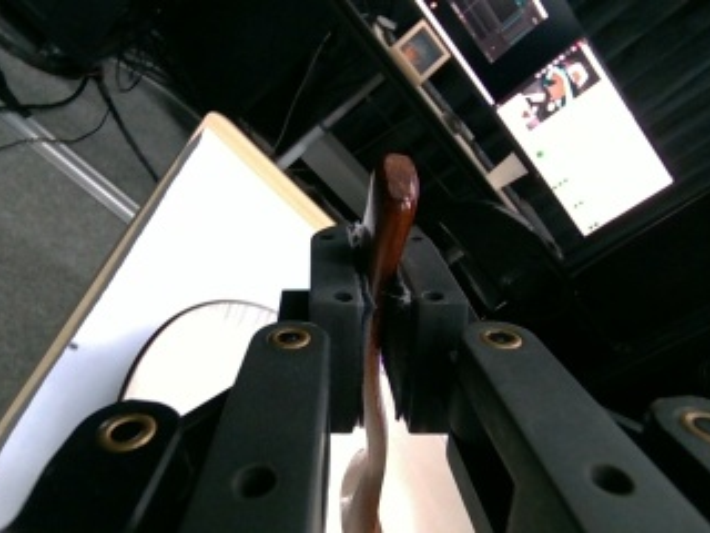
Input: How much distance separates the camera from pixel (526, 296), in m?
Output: 1.390 meters
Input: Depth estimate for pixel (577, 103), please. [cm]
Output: 158.4 centimeters
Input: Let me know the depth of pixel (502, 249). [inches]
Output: 47.9 inches
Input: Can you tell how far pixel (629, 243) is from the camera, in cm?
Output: 151.5 centimeters
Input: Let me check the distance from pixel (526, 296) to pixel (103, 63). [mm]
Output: 1466 millimeters
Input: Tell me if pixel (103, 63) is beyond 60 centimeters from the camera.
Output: yep
